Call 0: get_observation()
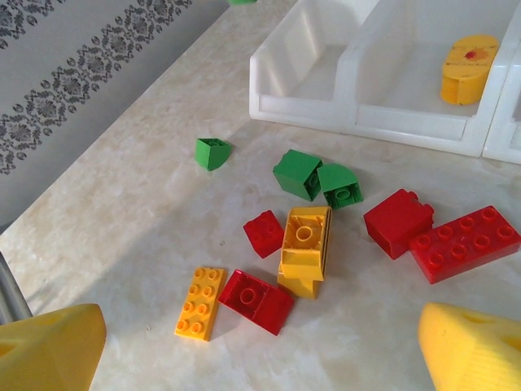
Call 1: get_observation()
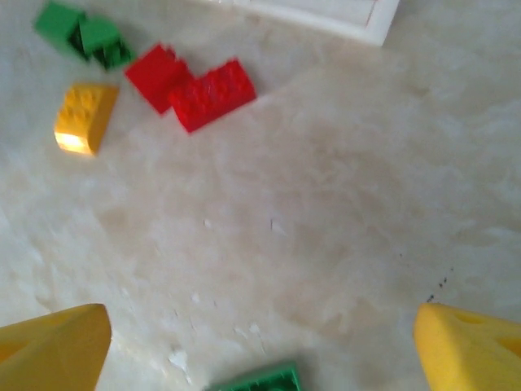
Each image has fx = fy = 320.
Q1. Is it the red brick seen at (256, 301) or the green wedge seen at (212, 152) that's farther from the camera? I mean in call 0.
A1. the green wedge

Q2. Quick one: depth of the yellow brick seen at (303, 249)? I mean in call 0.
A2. About 247 mm.

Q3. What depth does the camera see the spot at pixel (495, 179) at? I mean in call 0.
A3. It's 259 mm away.

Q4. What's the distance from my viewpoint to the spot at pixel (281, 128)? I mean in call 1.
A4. 254 mm, roughly.

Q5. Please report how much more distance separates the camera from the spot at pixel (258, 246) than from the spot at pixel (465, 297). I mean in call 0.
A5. By about 69 mm.

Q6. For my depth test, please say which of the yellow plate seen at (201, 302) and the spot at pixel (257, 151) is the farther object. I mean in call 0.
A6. The spot at pixel (257, 151) sits farther back.

